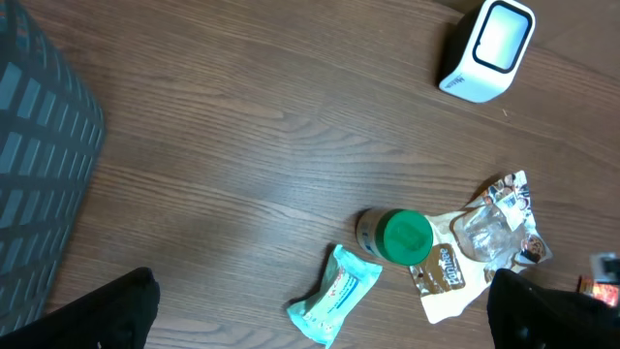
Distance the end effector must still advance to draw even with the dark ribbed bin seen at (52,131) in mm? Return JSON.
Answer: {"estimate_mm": 169}
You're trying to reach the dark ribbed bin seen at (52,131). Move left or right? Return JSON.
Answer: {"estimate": "left"}
